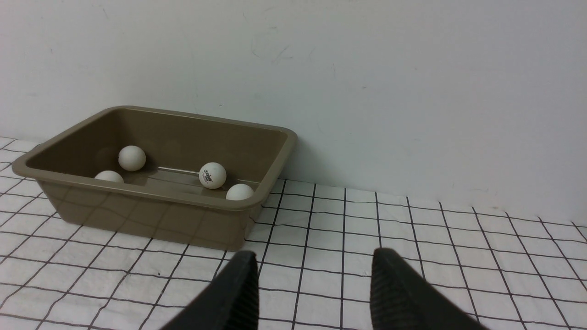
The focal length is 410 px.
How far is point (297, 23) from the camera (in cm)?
56.6
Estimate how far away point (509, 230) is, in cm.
59.8
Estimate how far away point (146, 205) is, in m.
0.485
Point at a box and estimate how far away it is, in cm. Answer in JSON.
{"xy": [152, 195], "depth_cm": 45.9}
